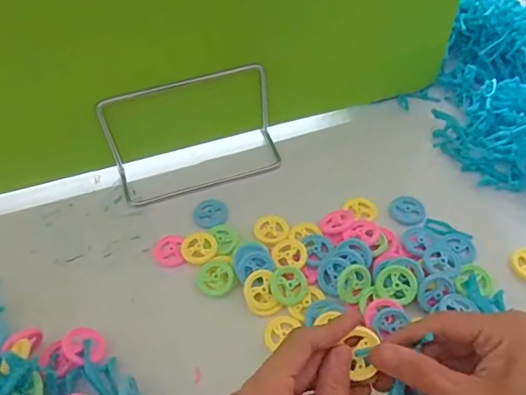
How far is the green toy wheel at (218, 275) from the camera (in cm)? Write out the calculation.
Edge pixels: (196, 278), (236, 278)
Physical span: about 3.1 cm
Span in the image = 236 - 196 = 40 px
Focal length: about 500 px
Distance from the camera = focal length * physical span / span in the image = 500 * 3.1 / 40 = 38.8 cm
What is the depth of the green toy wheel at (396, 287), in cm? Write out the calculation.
Edge pixels: (374, 285), (418, 285)
Physical span: about 3.3 cm
Span in the image = 418 - 374 = 44 px
Distance from the camera = focal length * physical span / span in the image = 500 * 3.3 / 44 = 37.5 cm
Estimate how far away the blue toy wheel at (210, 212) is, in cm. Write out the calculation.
Edge pixels: (192, 213), (228, 213)
Physical span: about 3.2 cm
Span in the image = 228 - 192 = 36 px
Distance from the camera = focal length * physical span / span in the image = 500 * 3.2 / 36 = 44.4 cm
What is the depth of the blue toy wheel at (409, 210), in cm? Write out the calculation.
Edge pixels: (388, 210), (425, 210)
Physical span: about 3.2 cm
Span in the image = 425 - 388 = 37 px
Distance from the camera = focal length * physical span / span in the image = 500 * 3.2 / 37 = 43.2 cm
